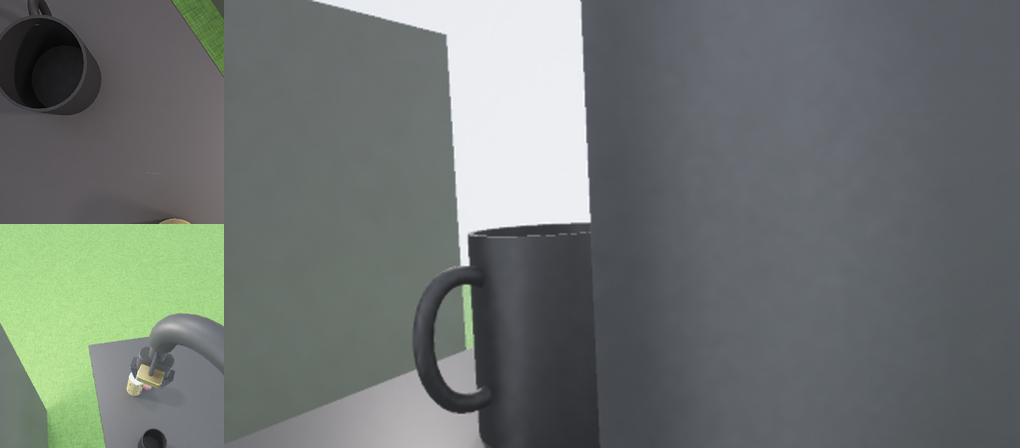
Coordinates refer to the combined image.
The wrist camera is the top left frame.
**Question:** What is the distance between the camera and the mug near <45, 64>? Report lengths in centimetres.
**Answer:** 42.3 cm

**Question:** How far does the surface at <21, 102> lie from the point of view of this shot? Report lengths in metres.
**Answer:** 0.338 m

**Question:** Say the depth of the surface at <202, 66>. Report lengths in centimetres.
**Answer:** 41.0 cm

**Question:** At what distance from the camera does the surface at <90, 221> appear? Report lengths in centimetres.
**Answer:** 41.5 cm

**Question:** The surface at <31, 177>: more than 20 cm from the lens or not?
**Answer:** yep

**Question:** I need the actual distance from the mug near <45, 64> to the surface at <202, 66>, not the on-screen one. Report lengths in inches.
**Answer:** 7.5 in

